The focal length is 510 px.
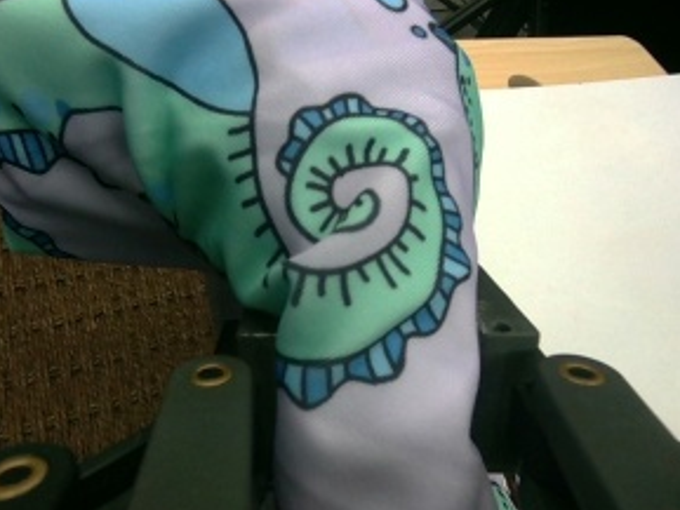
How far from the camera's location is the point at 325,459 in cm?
6.9

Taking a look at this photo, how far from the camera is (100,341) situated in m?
0.28

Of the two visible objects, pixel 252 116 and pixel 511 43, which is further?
pixel 511 43

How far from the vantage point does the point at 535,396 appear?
0.238 ft

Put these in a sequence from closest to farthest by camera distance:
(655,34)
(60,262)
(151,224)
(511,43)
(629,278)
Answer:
(151,224) < (60,262) < (629,278) < (511,43) < (655,34)

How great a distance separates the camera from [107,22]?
0.07 metres

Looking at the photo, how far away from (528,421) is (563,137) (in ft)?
1.62

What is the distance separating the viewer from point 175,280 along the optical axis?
30.5 centimetres

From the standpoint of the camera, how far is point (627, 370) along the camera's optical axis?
0.39 m

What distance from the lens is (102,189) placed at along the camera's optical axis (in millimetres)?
88

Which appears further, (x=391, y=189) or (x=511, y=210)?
(x=511, y=210)

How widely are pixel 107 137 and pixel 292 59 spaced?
0.03 meters

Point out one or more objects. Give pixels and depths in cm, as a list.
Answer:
- fabric [354,243]: 7.3 cm

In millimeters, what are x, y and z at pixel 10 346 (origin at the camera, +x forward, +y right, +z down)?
(261, -173, 48)

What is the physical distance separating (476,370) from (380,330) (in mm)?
17

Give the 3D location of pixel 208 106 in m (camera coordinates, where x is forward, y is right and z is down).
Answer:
(0.077, -0.020, -0.022)

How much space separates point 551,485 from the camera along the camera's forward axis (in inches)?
2.72

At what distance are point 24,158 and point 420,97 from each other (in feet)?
0.22
